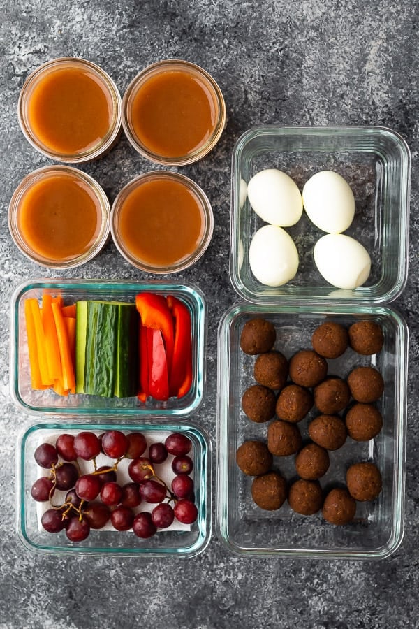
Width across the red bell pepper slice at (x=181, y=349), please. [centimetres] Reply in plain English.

About 1.6 cm across.

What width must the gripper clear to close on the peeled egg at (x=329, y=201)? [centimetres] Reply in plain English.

The peeled egg at (x=329, y=201): about 4.3 cm.

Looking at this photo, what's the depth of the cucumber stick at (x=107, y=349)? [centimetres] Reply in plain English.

Close to 67.9 cm.

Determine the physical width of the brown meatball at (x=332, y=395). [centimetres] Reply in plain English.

Around 3.3 cm, I'd say.

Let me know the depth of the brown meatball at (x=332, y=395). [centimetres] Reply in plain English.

Estimated at 68.2 cm.

